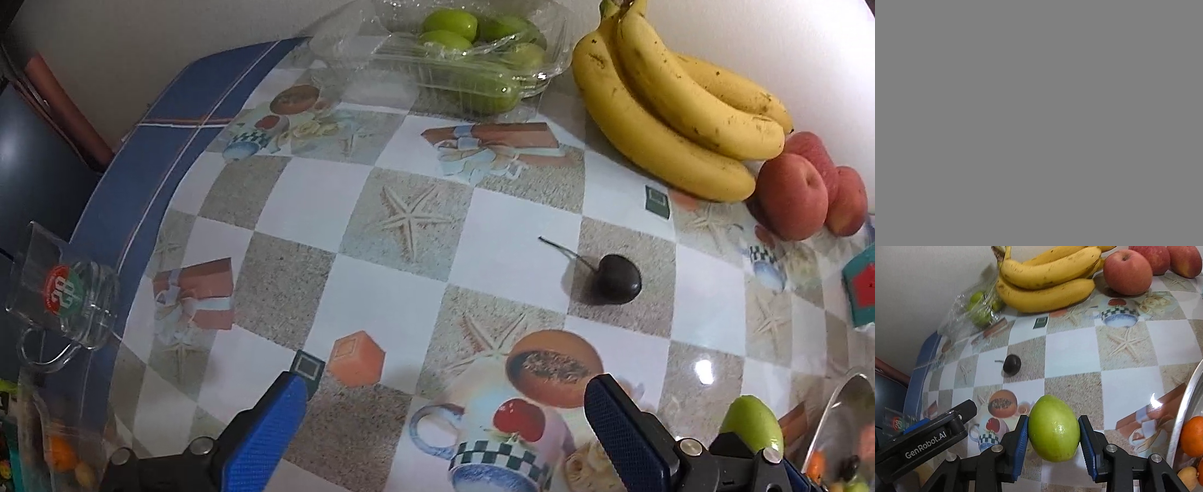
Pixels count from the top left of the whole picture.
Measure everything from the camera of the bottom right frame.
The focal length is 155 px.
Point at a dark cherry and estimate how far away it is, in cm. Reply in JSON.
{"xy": [1012, 364], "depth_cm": 18.8}
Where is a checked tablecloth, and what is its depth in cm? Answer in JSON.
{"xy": [1123, 383], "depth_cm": 14.4}
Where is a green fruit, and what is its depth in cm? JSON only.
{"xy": [1054, 428], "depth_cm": 9.5}
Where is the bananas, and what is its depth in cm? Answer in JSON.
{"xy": [1048, 280], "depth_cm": 17.9}
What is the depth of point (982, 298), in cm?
25.5
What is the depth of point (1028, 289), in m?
0.210
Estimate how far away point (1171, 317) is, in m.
0.141
